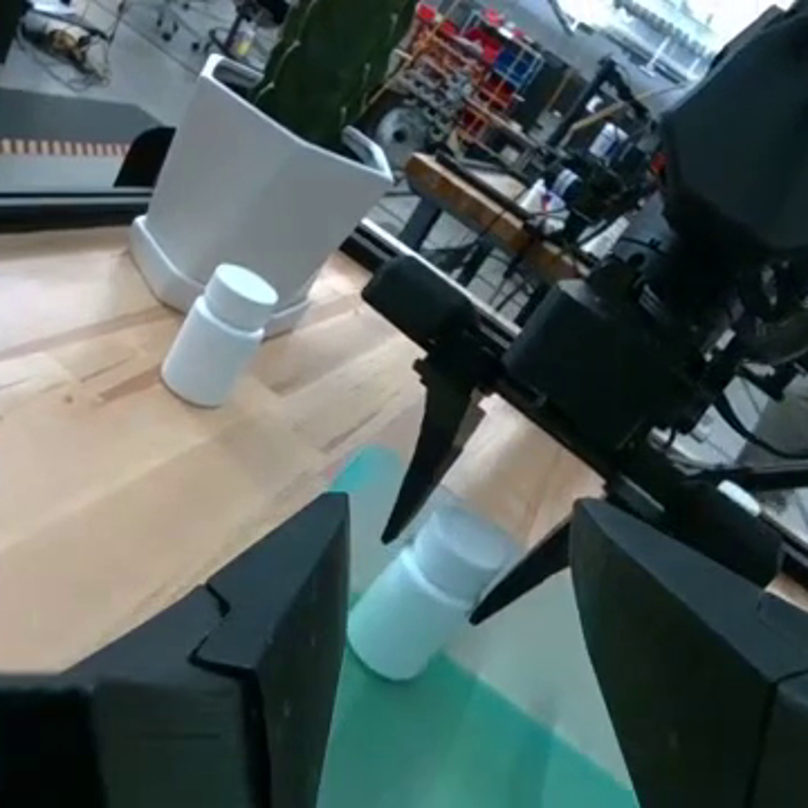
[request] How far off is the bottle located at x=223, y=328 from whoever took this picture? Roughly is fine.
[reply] 38 cm.
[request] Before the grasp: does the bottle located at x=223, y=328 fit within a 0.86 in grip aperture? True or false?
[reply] False.
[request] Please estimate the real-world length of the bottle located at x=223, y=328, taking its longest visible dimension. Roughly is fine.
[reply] 8 cm.
